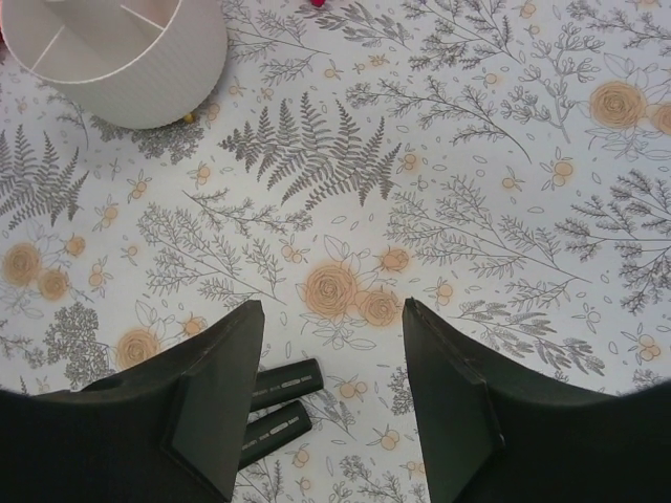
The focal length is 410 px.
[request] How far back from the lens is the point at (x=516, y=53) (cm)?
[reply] Roughly 33.3 cm
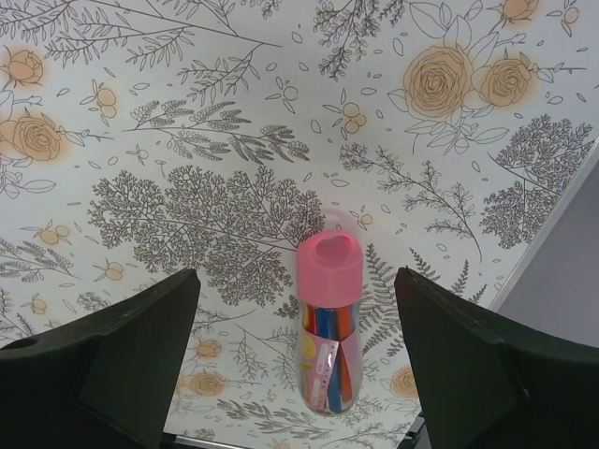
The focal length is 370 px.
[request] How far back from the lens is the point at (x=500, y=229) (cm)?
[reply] Roughly 25.3 cm
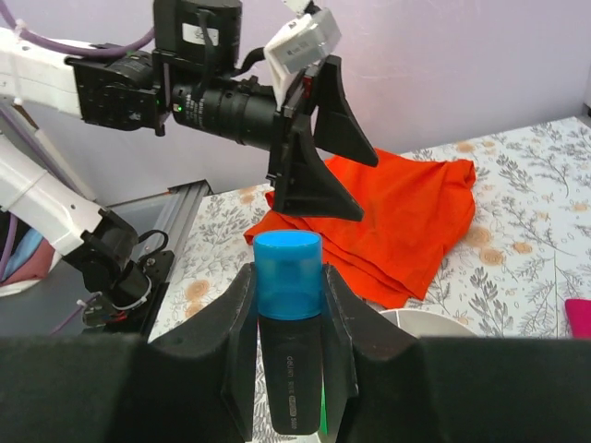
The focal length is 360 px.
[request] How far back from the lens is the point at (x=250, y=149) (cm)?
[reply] Roughly 74.4 cm
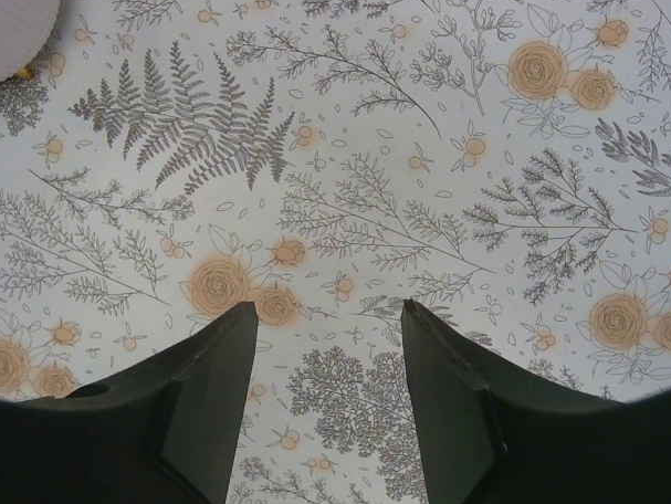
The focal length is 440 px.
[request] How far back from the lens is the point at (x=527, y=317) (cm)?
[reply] Roughly 30.2 cm
